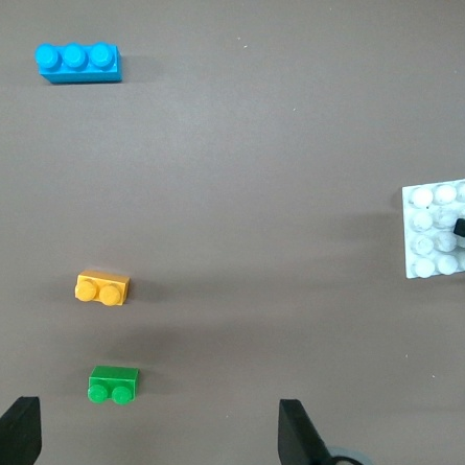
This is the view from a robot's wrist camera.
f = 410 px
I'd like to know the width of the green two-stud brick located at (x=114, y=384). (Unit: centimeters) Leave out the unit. 4.7
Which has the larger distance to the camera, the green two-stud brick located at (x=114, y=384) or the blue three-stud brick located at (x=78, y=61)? green two-stud brick
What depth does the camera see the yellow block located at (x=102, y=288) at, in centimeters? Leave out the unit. 51.5
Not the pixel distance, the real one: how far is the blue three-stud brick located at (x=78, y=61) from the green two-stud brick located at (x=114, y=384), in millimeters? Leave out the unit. 409
